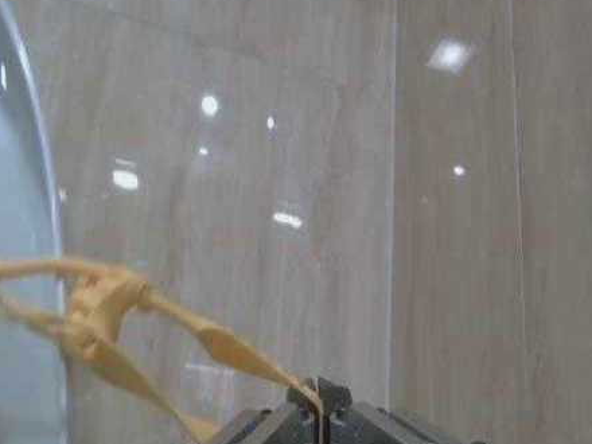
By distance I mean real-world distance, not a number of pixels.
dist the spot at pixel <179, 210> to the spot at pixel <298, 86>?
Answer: The direct distance between the spot at pixel <179, 210> and the spot at pixel <298, 86> works out to 23.3 cm.
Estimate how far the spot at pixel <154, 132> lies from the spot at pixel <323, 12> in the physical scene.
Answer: From the spot at pixel <323, 12> to the spot at pixel <154, 132> it is 31.6 cm.
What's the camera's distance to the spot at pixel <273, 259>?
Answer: The depth of the spot at pixel <273, 259> is 58.1 cm.
